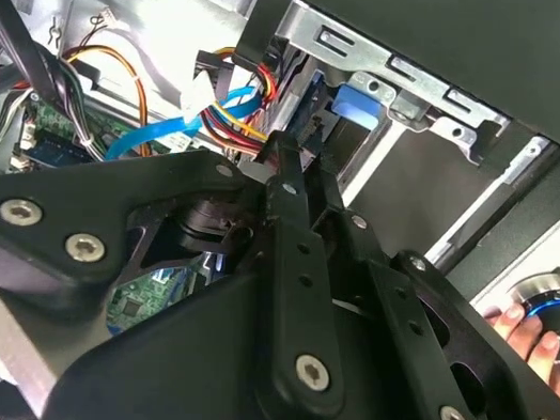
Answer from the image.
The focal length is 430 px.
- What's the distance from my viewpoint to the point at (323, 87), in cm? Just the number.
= 15.7
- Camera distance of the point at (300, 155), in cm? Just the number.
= 15.8
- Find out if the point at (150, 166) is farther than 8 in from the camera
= no
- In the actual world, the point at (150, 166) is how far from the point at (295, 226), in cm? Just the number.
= 3.6
